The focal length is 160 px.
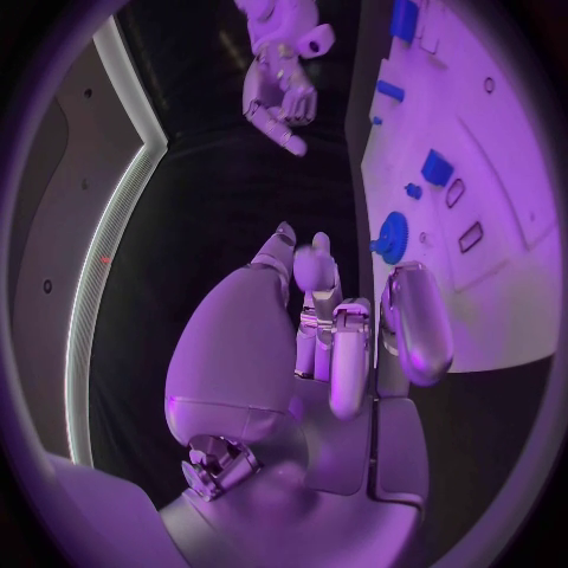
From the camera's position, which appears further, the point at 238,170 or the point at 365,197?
the point at 238,170

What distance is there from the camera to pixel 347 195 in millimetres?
676

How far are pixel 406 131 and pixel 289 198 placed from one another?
583 millimetres

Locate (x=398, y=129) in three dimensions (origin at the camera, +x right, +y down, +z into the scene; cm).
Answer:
(16.0, -17.8, 15.4)

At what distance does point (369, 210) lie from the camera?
292 millimetres

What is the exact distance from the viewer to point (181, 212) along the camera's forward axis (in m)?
0.71

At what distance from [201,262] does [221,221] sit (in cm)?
17.3

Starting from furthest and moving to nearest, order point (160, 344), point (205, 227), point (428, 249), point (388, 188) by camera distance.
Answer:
point (205, 227)
point (160, 344)
point (388, 188)
point (428, 249)

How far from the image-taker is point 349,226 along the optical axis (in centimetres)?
62.6

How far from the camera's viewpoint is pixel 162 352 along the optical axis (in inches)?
20.56

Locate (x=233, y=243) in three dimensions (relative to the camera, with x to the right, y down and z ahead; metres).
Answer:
(-0.222, -0.138, 0.642)

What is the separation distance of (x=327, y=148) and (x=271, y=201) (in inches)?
18.08

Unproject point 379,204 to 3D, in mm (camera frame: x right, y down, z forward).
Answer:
(170, -118, 252)

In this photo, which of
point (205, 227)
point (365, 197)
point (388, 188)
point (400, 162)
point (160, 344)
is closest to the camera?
point (400, 162)

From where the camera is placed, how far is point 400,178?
0.18m

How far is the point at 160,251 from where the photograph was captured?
0.66 meters

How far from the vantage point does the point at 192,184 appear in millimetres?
762

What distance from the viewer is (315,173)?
2.372 feet

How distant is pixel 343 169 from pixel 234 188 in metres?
0.57

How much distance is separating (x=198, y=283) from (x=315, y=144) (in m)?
0.85

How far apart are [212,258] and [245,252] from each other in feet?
0.49

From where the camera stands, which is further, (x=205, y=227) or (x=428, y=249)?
(x=205, y=227)

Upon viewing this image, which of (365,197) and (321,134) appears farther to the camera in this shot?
(321,134)
